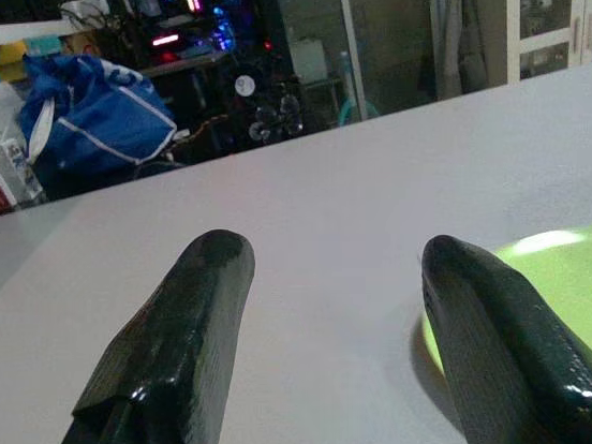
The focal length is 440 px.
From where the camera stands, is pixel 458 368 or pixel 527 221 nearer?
pixel 458 368

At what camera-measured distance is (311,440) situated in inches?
9.59

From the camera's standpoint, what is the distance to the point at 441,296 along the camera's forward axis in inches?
3.61

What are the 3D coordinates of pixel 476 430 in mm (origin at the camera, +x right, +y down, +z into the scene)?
(32, 37, 77)

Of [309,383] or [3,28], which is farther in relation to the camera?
[3,28]

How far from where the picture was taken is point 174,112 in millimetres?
1026

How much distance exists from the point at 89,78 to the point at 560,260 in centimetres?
81.5

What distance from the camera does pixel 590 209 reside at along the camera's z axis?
370mm

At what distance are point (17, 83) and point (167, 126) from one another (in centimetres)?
32.2

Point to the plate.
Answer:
(565, 281)

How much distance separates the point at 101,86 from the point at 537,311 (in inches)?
35.60

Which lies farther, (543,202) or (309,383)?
(543,202)

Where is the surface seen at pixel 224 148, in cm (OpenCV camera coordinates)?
(-16.1, -16.8, 100.4)

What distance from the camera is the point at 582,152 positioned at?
1.535 ft

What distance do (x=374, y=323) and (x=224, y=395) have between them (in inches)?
9.61

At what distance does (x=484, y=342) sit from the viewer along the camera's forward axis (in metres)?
0.07

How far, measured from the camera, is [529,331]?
0.06 m

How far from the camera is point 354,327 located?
31.3cm
